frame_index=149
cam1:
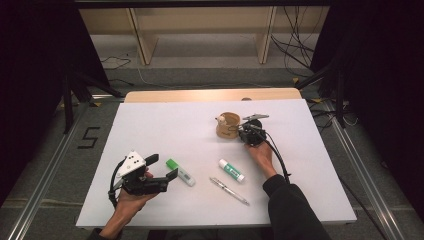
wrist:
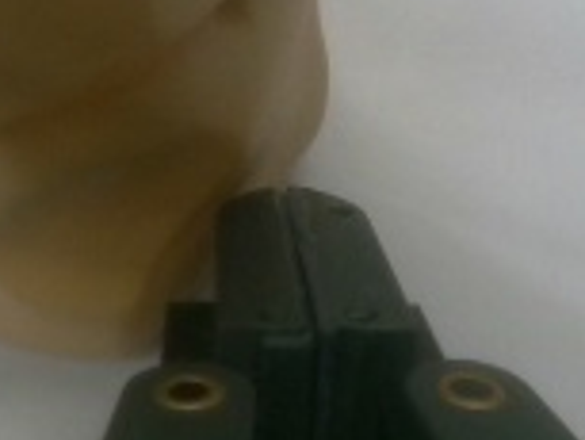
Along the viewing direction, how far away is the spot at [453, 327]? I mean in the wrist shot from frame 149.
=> ~0.118 m
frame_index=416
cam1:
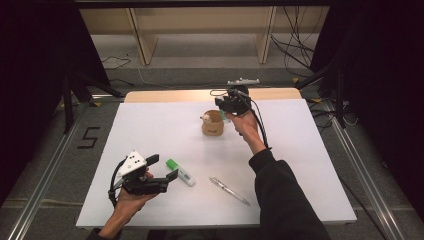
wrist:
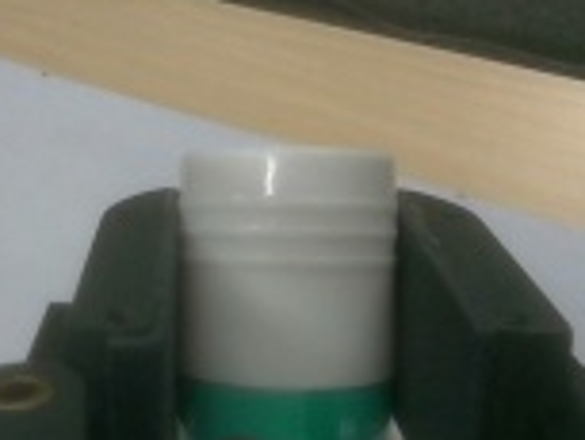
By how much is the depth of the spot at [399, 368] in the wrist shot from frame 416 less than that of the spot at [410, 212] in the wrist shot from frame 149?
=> 0.043 m
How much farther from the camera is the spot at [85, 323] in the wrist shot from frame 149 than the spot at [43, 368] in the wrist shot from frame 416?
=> 0.021 m
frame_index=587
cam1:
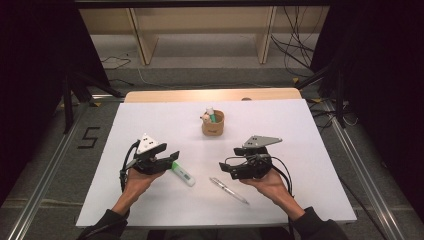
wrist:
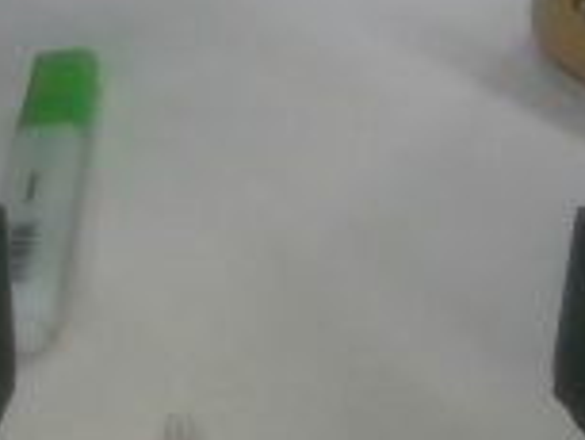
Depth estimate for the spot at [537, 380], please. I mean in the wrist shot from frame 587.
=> ~0.219 m
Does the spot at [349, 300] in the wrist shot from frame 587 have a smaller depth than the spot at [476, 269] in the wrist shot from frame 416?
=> no
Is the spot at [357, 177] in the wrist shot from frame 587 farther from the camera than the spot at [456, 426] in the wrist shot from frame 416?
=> yes
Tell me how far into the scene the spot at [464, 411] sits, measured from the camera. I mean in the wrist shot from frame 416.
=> ~0.072 m
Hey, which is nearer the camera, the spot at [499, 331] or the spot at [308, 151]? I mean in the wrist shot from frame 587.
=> the spot at [499, 331]
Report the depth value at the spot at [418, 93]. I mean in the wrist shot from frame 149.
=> ~0.137 m
